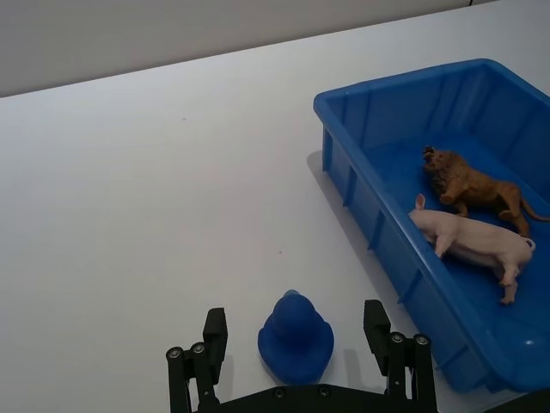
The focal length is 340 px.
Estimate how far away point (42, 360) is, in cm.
21.9
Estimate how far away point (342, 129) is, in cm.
24.9
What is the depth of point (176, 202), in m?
0.304
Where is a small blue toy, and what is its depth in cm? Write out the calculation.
Location: (295, 337)
Opposite edges: (276, 376), (316, 311)
Apparent span = sqrt((316 - 276)^2 + (376 - 311)^2) = 76 px
Physical span: about 4.4 cm
Distance = focal length * physical span / apparent span = 340 * 4.4 / 76 = 19.7 cm
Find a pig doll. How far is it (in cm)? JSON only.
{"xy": [484, 244], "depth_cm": 22.9}
